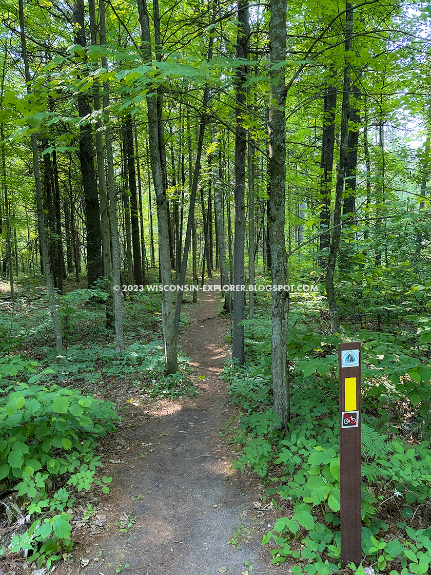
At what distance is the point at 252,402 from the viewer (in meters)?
5.49

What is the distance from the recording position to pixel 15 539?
2.69m

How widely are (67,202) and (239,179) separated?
39.5 feet

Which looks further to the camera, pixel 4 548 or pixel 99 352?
pixel 99 352

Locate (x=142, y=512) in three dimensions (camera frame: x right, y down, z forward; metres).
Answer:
(-0.79, 2.44, 3.42)

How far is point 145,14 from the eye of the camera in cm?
583

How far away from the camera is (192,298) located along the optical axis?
753 inches

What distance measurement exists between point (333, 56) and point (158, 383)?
6.29 m

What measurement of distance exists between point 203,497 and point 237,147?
6.69 metres

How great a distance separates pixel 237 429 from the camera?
16.2 ft

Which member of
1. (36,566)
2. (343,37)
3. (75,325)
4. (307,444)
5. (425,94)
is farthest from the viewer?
(75,325)

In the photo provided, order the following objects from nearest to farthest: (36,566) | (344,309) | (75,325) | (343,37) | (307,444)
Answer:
(36,566) → (307,444) → (343,37) → (344,309) → (75,325)

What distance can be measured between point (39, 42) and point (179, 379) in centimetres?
966

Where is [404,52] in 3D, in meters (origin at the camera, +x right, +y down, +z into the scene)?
(2.60, -3.23, 4.32)

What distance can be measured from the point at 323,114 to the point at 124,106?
5.76m

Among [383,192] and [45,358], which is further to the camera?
[45,358]

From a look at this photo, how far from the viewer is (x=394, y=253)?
25.3 ft

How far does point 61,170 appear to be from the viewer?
1512 centimetres

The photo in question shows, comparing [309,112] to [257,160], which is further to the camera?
[257,160]

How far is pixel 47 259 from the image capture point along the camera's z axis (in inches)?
292

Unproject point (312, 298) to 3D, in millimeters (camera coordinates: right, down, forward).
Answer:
(1996, 216, 6457)

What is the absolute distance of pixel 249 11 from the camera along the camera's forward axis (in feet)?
23.5

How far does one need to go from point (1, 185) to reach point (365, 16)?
12.3 meters
